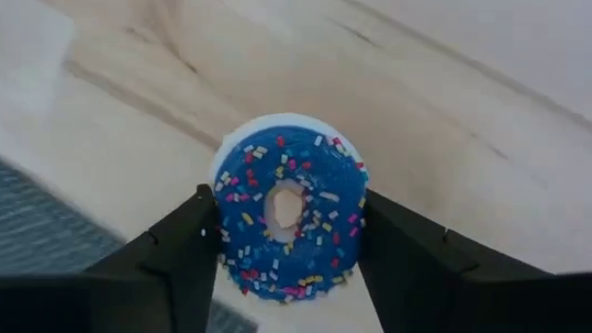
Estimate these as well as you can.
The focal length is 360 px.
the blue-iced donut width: 0.04 m
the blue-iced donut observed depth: 0.09 m
